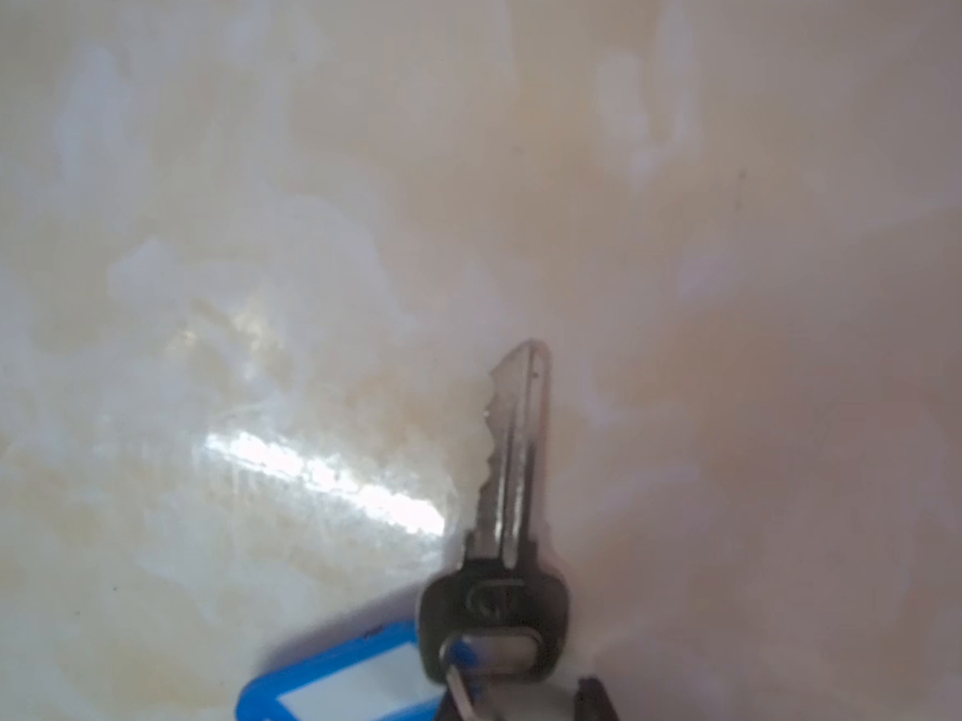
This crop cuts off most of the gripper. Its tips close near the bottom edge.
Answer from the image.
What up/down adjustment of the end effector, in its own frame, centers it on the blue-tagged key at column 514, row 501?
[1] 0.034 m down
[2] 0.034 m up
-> 2
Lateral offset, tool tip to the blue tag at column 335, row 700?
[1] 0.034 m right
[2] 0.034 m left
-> 2
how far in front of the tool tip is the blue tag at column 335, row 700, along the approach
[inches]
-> 0.3 in.
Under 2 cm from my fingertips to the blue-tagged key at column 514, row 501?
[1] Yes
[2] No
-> 2
